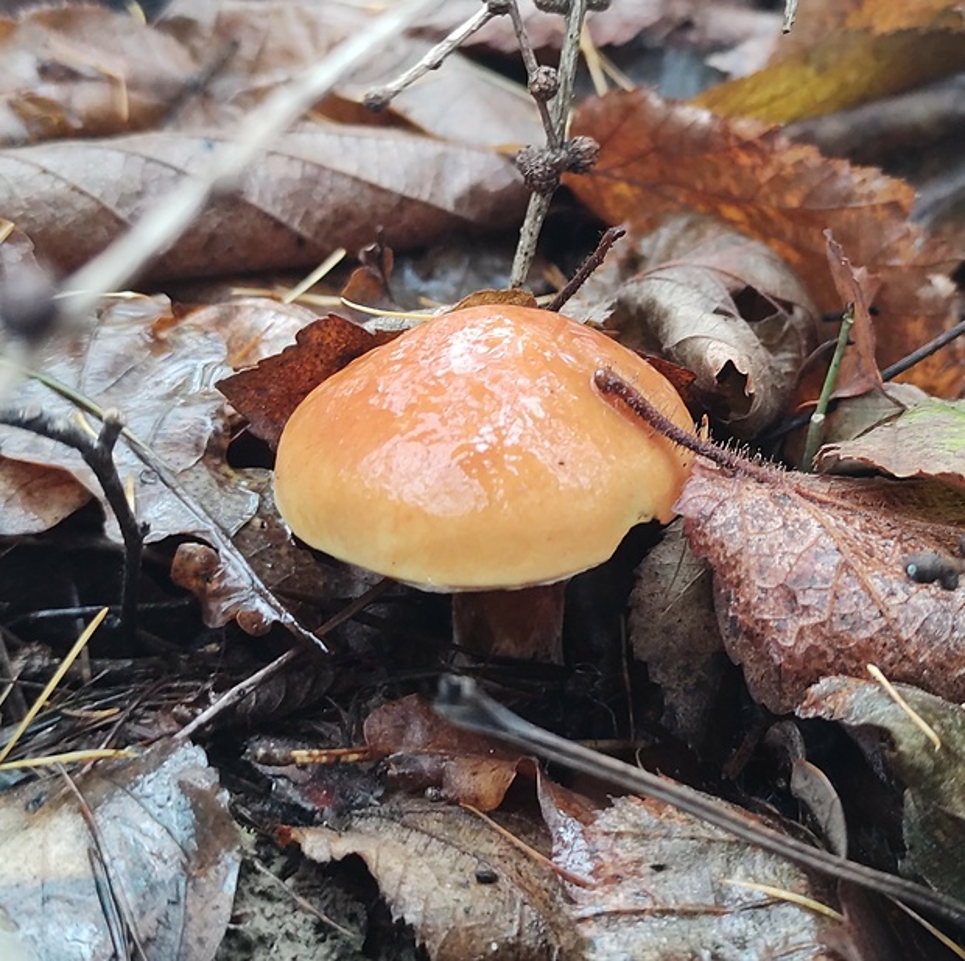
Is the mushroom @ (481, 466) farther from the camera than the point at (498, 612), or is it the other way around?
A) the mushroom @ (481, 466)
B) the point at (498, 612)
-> B
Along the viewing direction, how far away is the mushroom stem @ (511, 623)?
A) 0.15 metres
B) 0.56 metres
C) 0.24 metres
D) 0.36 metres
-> A
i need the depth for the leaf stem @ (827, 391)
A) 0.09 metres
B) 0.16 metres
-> B
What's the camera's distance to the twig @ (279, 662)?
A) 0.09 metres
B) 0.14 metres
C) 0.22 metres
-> B
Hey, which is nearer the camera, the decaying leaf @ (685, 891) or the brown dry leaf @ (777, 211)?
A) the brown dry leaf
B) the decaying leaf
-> B
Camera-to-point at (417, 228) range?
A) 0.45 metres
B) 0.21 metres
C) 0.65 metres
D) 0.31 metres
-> B
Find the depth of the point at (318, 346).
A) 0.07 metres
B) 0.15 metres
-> B
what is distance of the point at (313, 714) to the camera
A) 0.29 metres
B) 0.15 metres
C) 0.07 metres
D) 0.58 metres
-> B
